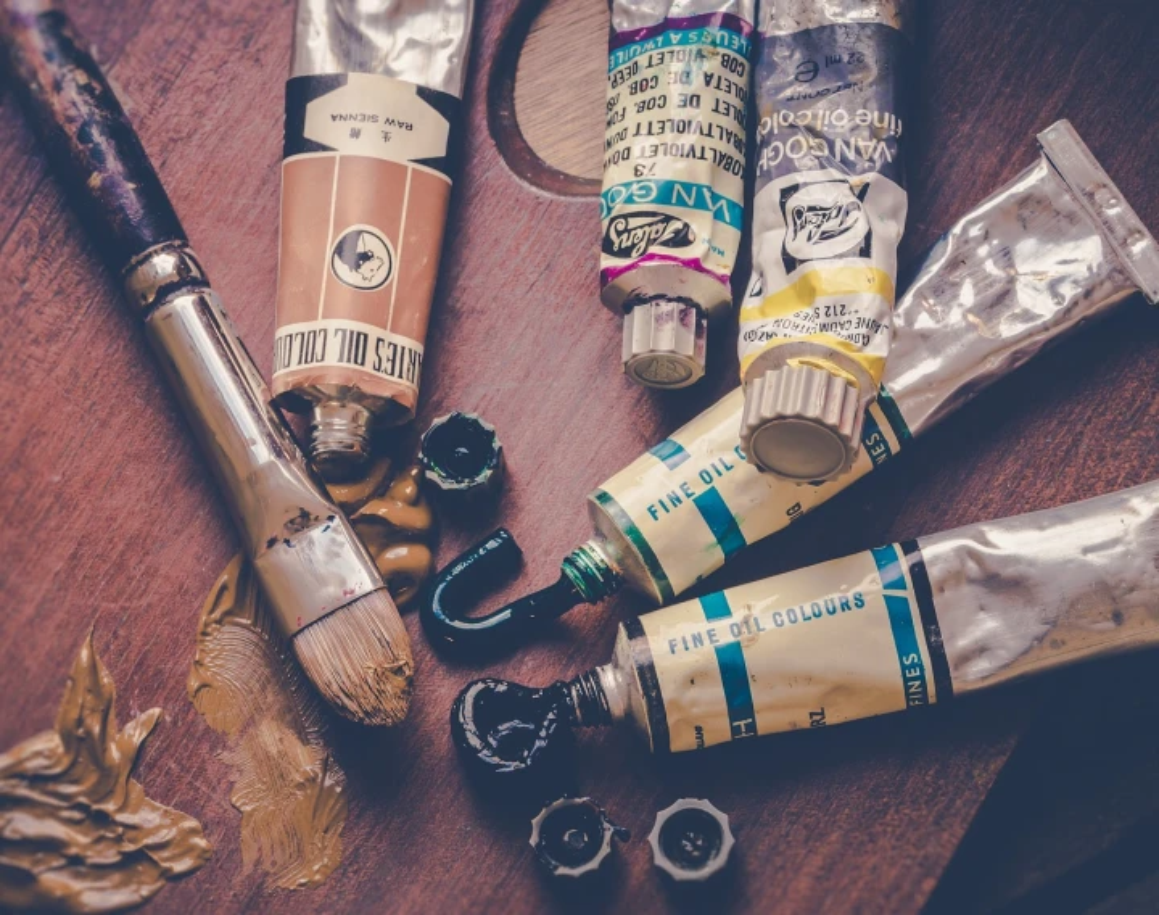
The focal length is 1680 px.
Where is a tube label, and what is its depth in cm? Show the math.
Location: (826, 194)
Endpoints: (820, 342), (836, 26)
Span in pixels = √((836 − 820)² + (342 − 26)²) = 316 px
Real span ≈ 4.8 cm
Distance = focal length × real span / span in pixels = 1680 × 4.8 / 316 = 25.5 cm
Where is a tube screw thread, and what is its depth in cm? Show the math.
Location: (340, 438)
Endpoints: (335, 480), (343, 403)
Span in pixels = √((343 − 335)² + (480 − 403)²) = 77 px
Real span ≈ 1.2 cm
Distance = focal length × real span / span in pixels = 1680 × 1.2 / 77 = 26.2 cm
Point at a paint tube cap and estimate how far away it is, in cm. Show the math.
Location: (802, 422)
Endpoints: (742, 414), (860, 432)
Span in pixels = √((860 − 742)² + (432 − 414)²) = 119 px
Real span ≈ 1.7 cm
Distance = focal length × real span / span in pixels = 1680 × 1.7 / 119 = 24.0 cm
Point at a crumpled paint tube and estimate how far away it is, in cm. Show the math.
Location: (931, 372)
Endpoints: (583, 590), (1124, 203)
Span in pixels = √((1124 − 583)² + (590 − 203)²) = 665 px
Real span ≈ 10.2 cm
Distance = focal length × real span / span in pixels = 1680 × 10.2 / 665 = 25.8 cm
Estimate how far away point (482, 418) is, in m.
0.28
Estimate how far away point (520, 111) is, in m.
0.29
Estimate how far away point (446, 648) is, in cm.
26.6
